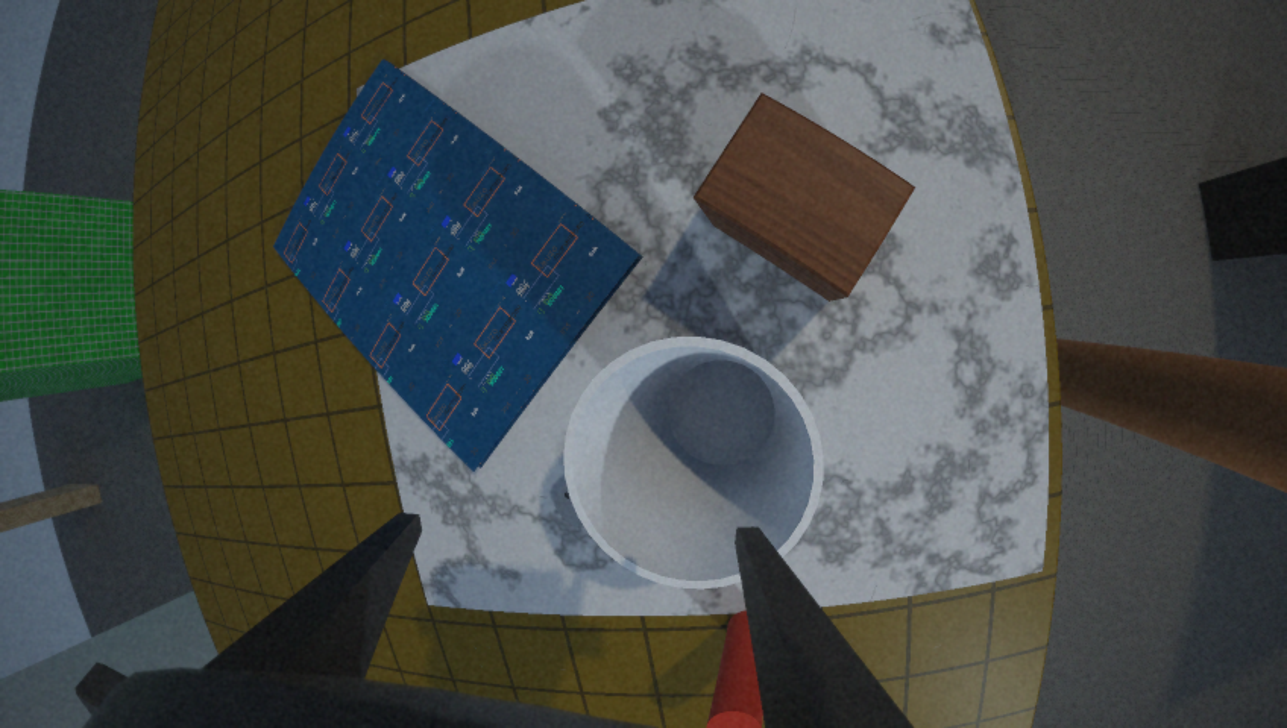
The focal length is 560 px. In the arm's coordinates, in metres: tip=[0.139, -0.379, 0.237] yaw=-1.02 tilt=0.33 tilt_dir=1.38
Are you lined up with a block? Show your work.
Block: at (802, 197)
Where the gripper would land: (706, 389)
Gap right in the image ≈ 0.041 m
Gap up in the image ≈ 0.080 m
Image right, in the arm's axes = (cos(yaw), sin(yaw)) = (cos(-1.02), sin(-1.02)) = (0.523, -0.852)
Image up, in the arm's axes = (-sin(yaw), cos(yaw)) = (0.852, 0.523)
Move = gap right × image right + gap up × image up = 0.041 × (0.523, -0.852) + 0.080 × (0.852, 0.523) = (0.090, 0.007) m
Goal = tip + move = (0.139, -0.379) + (0.090, 0.007) = (0.229, -0.372) m
Distance to move = √(0.090² + 0.007²) = 0.090 m
Lined up (within 0.02 m)? 0.090 ≥ 0.02, so no
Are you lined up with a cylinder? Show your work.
Cylinder: at (736, 681)
Where the gripper would land: (706, 389)
Gap right in the image ≈ 0.028 m
Gap up in the image ≈ -0.121 m
Image right, in the arm's axes = (cos(yaw), sin(yaw)) = (cos(-1.02), sin(-1.02)) = (0.523, -0.852)
Image up, in the arm's axes = (-sin(yaw), cos(yaw)) = (0.852, 0.523)
Move = gap right × image right + gap up × image up = 0.028 × (0.523, -0.852) + (-0.121) × (0.852, 0.523) = (-0.088, -0.087) m
Goal = tip + move = (0.139, -0.379) + (-0.088, -0.087) = (0.051, -0.466) m
Distance to move = √((-0.088)² + (-0.087)²) = 0.124 m
Lined up (within 0.02 m)? 0.124 ≥ 0.02, so no
